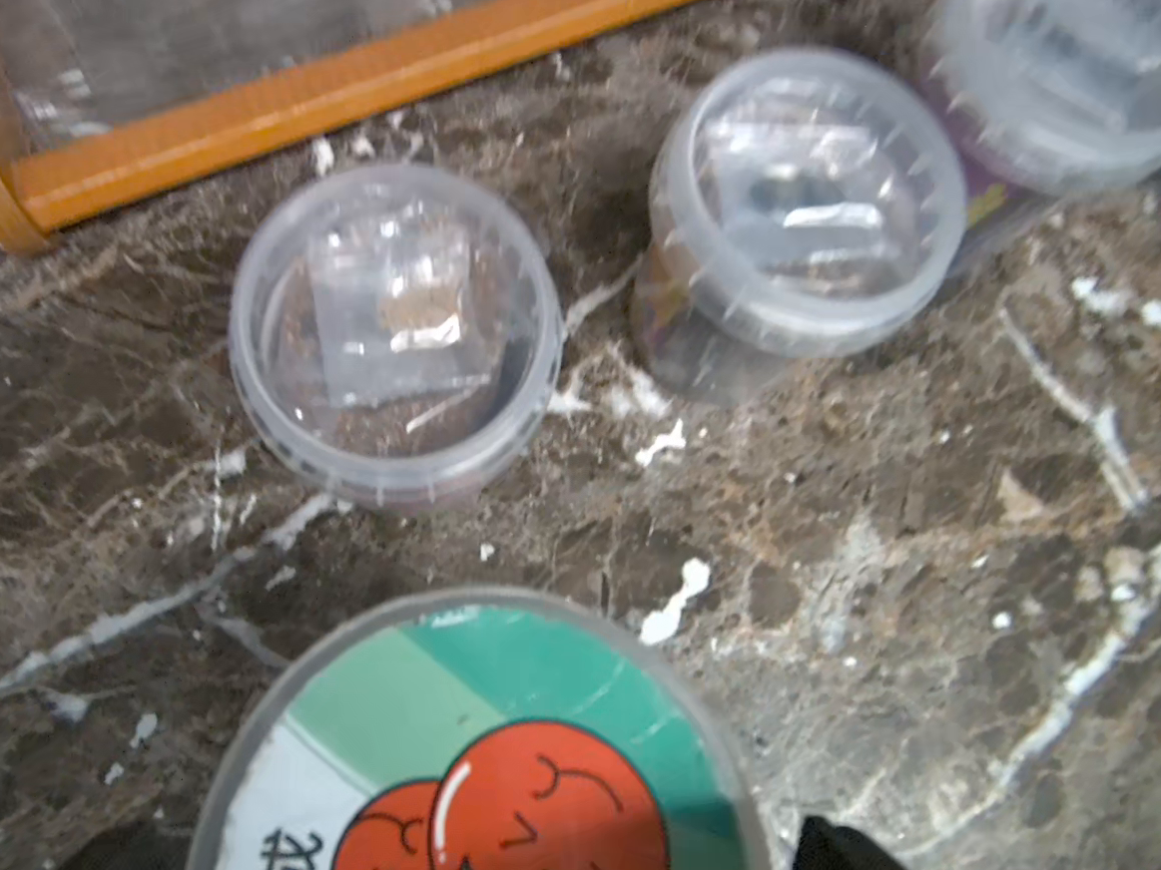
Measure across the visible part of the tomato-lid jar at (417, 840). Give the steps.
Physical span ≈ 8.0 cm
Opposite edges: (195, 840), (763, 840)
Apparent span = 763 − 195 = 568 px
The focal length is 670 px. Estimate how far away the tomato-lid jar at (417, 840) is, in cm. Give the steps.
Distance = focal length × physical span ÷ apparent span = 670 × 8.0 ÷ 568 = 9.4 cm
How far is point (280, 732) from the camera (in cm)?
9.5
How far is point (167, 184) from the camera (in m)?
0.20
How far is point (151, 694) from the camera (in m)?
0.18
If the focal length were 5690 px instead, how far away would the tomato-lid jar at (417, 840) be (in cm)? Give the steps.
Distance = focal length × physical span ÷ apparent span = 5690 × 8.0 ÷ 568 = 80.1 cm
